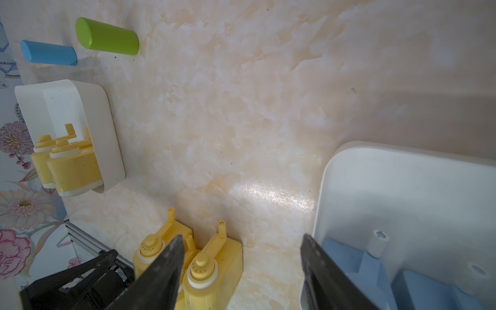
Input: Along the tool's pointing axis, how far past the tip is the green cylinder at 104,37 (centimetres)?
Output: 17.0
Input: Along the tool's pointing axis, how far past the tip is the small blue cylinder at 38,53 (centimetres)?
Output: 23.5
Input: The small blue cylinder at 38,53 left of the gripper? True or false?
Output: true
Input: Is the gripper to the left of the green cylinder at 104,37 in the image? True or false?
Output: false
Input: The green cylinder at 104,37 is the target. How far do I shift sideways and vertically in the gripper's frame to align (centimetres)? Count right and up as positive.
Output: [-16.3, 10.7]
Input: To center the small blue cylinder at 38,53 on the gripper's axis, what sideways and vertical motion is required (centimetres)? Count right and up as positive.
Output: [-31.8, 9.2]
